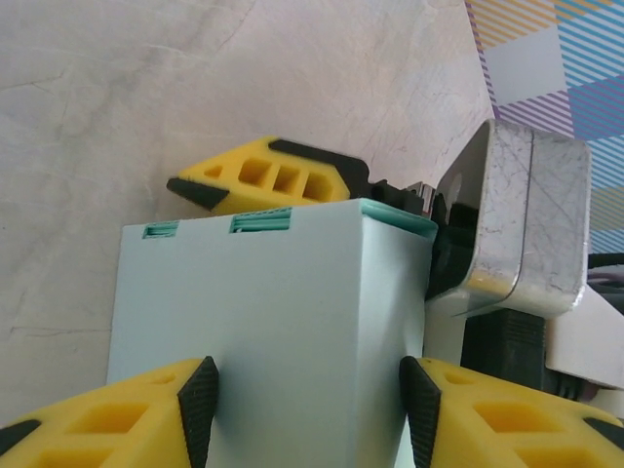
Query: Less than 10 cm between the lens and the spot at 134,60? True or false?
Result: false
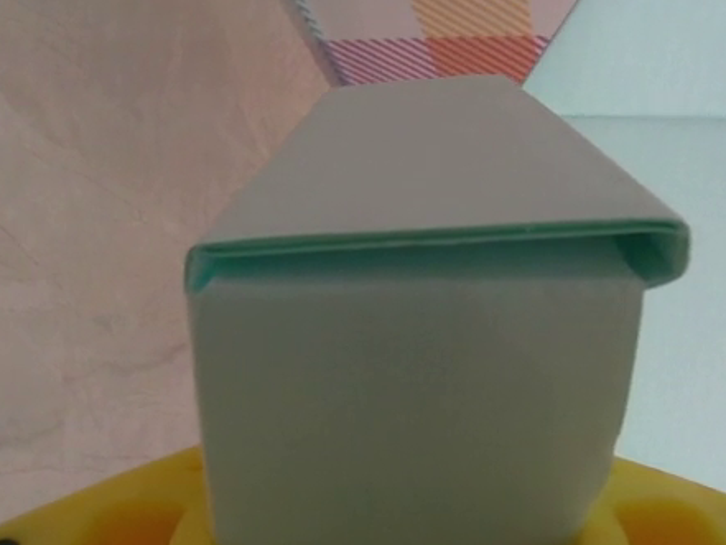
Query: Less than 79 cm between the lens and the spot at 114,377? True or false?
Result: true
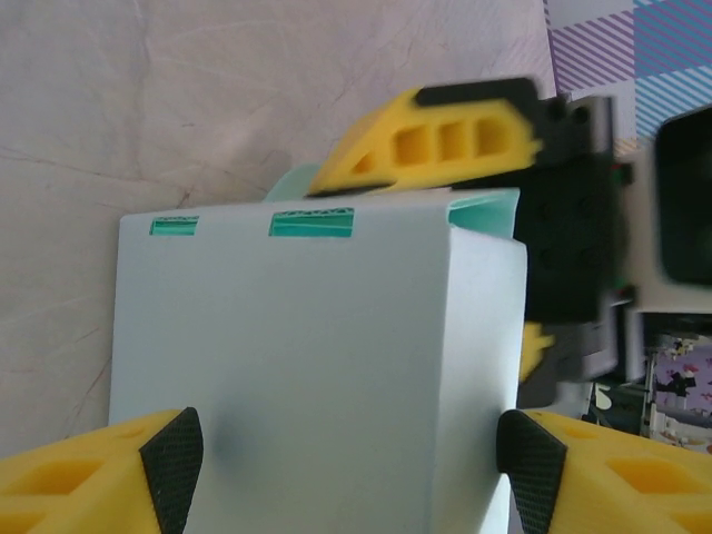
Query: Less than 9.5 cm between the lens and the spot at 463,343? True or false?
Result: true
